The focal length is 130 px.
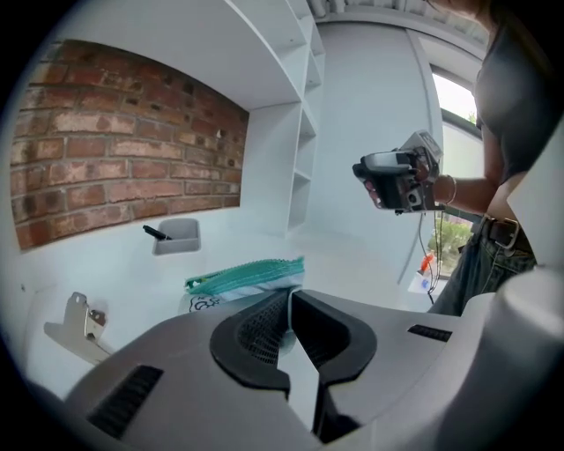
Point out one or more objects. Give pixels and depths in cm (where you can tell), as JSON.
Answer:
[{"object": "pouch", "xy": [247, 273]}, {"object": "grey tray", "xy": [175, 236], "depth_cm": 25.7}, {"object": "metal clip", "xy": [79, 322]}]

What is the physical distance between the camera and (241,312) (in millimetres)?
68

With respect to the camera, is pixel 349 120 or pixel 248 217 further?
pixel 349 120

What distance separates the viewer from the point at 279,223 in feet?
1.621

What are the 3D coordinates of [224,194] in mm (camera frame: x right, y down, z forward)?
(-278, -141, 574)

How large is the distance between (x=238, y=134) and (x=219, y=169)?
0.202 m

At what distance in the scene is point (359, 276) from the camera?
0.985 ft

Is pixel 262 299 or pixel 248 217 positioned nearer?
pixel 262 299

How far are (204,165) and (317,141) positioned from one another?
60.0cm

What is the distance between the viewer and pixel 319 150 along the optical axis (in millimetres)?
685

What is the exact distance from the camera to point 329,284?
10.23 inches

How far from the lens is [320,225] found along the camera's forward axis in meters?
0.777

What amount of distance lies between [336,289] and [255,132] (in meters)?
0.584

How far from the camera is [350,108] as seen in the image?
1.955 ft

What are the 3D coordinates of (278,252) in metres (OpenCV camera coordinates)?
(-0.017, 0.080, 0.382)

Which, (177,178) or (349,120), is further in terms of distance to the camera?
(349,120)

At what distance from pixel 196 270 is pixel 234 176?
0.509 m

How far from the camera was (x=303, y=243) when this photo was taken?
47.6 centimetres
